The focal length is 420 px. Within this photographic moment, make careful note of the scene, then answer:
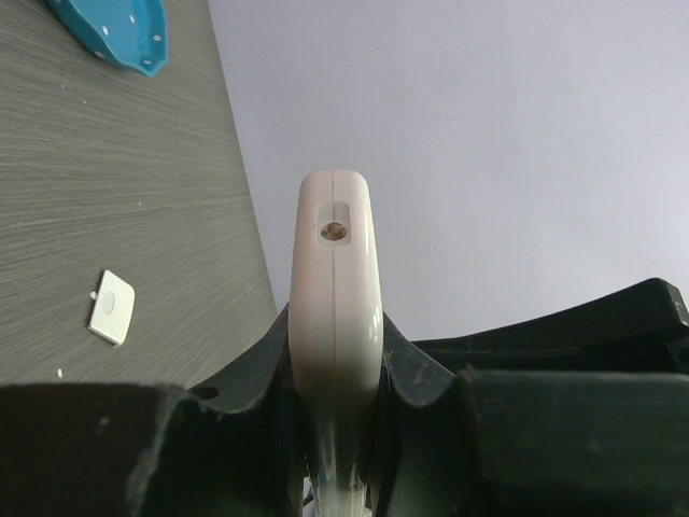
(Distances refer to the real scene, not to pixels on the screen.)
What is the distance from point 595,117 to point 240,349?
28.12 inches

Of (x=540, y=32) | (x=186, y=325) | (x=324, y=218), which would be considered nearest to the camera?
(x=324, y=218)

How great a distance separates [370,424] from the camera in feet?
0.27

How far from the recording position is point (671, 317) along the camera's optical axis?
0.15 m

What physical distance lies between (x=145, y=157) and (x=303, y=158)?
39.3 centimetres

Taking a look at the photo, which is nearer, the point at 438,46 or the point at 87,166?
the point at 87,166

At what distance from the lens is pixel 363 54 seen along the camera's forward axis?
737mm

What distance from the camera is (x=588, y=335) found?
162 mm

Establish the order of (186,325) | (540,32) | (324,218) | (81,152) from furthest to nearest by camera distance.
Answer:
1. (540,32)
2. (186,325)
3. (81,152)
4. (324,218)

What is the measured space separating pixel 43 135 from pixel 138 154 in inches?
4.58

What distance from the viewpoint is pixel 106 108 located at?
13.79 inches

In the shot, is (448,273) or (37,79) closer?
(37,79)

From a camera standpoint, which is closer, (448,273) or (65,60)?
(65,60)

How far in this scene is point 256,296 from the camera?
26.34 inches

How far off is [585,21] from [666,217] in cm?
37.9

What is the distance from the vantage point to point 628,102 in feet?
2.41

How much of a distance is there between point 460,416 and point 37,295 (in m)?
0.28

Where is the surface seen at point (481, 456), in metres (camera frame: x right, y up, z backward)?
(0.010, -0.014, -0.030)

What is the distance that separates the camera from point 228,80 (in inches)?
29.49

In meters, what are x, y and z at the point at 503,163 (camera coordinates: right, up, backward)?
(0.285, 0.176, -0.760)

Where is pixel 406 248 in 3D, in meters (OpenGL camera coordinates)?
(0.113, 0.023, -0.789)

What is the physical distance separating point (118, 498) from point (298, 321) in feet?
0.15

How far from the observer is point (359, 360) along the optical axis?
7.0 cm
